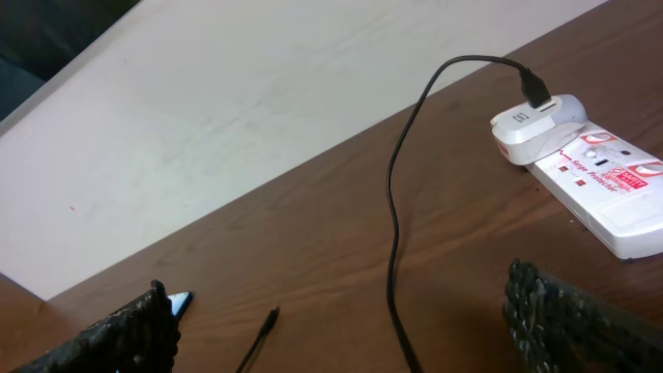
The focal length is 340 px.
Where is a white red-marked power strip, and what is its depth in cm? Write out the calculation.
Pixel: (599, 174)
Edges: (582, 221), (648, 154)
Apparent size = sqrt((648 - 582)^2 + (221 - 154)^2) = 94 px
Actual size ≈ 6.6 cm
Depth = focal length * actual size / apparent size = 340 * 6.6 / 94 = 23.9 cm
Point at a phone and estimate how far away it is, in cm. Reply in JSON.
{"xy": [180, 299], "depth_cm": 48.4}
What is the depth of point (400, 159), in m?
0.467
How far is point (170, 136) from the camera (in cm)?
63.6
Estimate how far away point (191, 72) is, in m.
0.571
